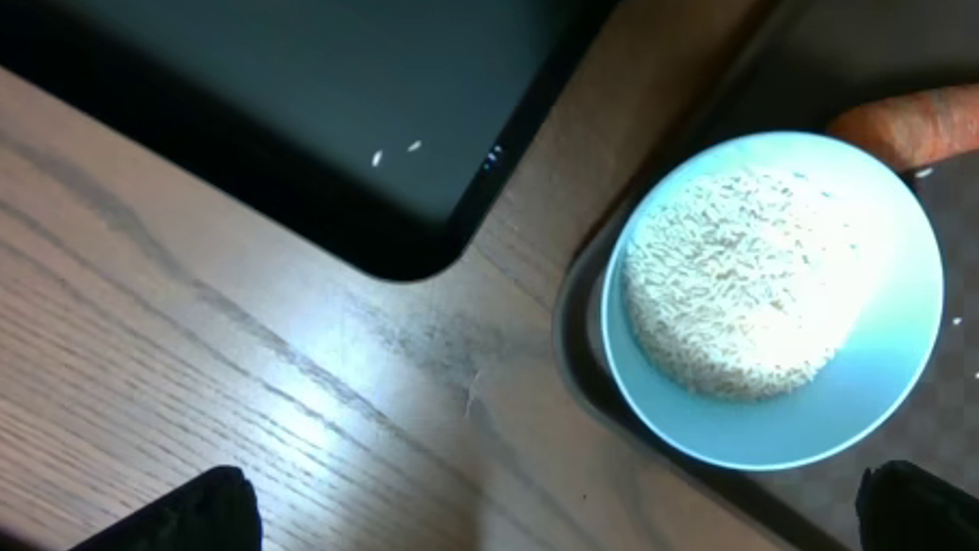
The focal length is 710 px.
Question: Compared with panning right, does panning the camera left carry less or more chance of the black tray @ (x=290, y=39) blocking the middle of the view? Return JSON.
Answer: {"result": "more"}

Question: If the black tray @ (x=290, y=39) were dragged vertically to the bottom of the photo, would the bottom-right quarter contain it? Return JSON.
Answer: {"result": "no"}

